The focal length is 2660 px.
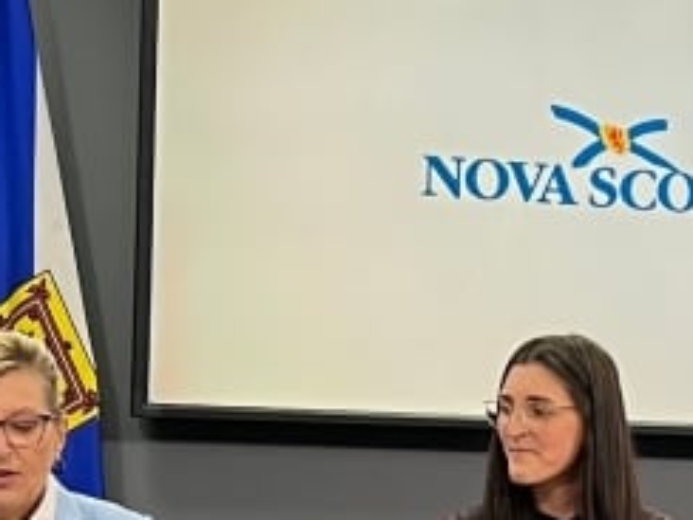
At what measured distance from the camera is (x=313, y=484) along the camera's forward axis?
5526 millimetres

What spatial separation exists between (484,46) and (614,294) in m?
0.59

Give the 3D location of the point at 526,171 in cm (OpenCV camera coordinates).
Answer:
(38, -18, 557)

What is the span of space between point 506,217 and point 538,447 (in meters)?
1.70

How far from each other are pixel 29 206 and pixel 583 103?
3.88ft

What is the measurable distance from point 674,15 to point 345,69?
737mm

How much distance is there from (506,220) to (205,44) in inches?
28.4

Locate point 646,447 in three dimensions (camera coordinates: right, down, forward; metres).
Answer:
(0.64, 0.40, 5.65)

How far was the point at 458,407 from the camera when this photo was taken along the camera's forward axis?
549 cm

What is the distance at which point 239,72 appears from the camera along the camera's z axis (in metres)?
5.43

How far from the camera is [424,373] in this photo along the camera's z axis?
18.0 feet

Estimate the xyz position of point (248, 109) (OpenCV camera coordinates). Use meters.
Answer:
(-0.20, -0.31, 5.43)

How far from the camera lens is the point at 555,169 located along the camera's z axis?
5.59m

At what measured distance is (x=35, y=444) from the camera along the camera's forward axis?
146 inches

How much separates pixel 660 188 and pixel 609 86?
24 centimetres

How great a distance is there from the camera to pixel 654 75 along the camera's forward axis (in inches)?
222

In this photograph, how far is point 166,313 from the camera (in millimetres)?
5378

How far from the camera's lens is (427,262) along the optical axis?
5.50m
